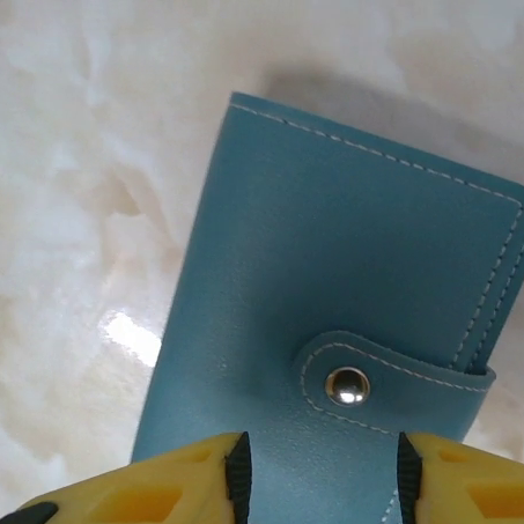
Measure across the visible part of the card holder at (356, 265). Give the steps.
True size ≈ 7.7 cm
Edges: (177, 287), (486, 391)
Size in the image = sqrt((486 - 177)^2 + (391 - 287)^2) = 326 px
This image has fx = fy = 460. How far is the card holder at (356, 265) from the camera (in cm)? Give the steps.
Depth = focal length * true size / size in the image = 460 * 7.7 / 326 = 10.9 cm
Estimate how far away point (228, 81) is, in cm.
11.3
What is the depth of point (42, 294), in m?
0.128
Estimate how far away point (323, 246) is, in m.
0.099
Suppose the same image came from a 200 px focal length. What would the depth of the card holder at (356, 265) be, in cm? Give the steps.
Depth = focal length * true size / size in the image = 200 * 7.7 / 326 = 4.7 cm
